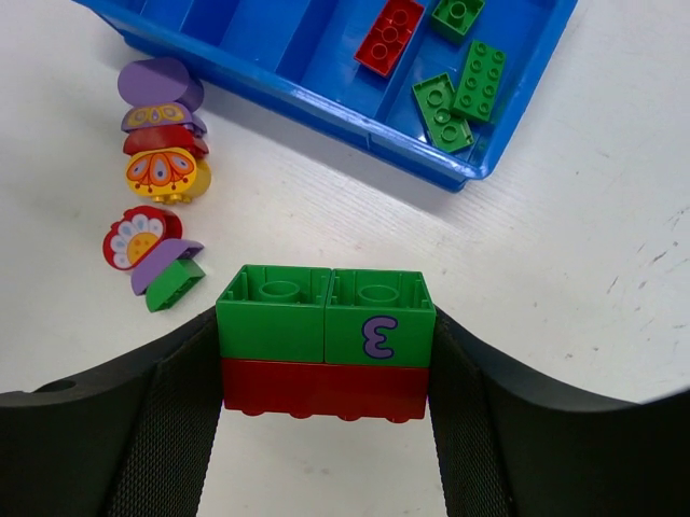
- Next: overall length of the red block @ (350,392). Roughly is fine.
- Approx. 62 millimetres
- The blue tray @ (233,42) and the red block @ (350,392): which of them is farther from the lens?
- The blue tray
